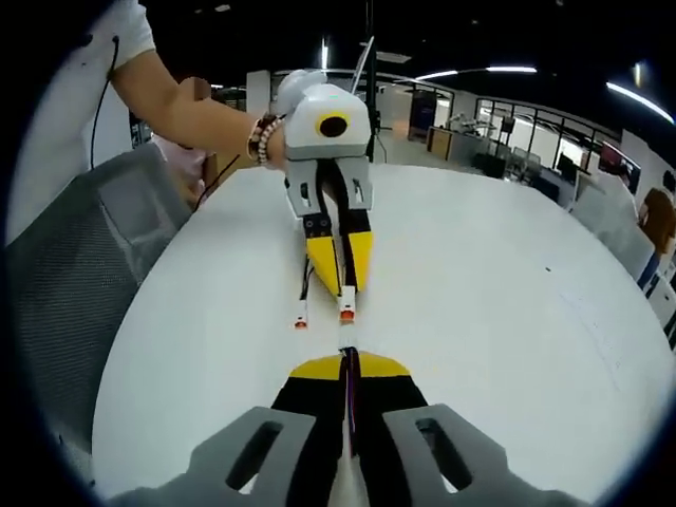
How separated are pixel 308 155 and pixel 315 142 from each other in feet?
0.06

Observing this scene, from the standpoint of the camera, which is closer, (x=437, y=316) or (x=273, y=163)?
(x=437, y=316)

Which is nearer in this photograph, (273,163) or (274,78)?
(273,163)

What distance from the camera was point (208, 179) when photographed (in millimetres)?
708

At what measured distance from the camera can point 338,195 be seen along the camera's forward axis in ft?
0.68

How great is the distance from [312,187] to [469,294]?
7.61 inches

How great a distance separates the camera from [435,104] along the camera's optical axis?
457.9cm

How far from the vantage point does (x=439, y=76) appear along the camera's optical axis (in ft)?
13.11

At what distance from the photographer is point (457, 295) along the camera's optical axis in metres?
0.21

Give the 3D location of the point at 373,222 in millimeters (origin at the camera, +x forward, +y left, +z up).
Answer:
(323, -39, 51)

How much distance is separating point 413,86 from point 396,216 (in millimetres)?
6220

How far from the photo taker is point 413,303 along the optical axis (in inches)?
7.97

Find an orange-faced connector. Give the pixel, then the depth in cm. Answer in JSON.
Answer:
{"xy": [344, 313], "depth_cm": 16.3}

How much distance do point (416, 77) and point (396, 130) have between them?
67.41 inches

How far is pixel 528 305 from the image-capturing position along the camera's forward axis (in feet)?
0.64

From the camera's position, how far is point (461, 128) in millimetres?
4125

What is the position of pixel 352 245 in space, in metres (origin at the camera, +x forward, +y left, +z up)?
(0.179, -0.004, 0.009)

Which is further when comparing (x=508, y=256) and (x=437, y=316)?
(x=508, y=256)
